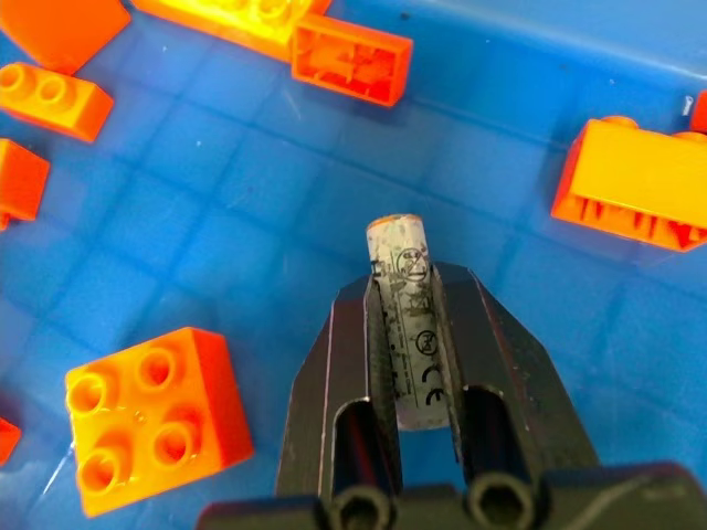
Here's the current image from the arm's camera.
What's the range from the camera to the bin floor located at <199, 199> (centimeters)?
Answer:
13.1
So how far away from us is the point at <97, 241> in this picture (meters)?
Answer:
0.131
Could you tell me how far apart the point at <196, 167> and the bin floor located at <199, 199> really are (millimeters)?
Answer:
11
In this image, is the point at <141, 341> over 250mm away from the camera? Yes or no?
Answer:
No
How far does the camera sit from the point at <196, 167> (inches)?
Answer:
5.3
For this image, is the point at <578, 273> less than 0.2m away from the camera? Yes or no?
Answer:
Yes
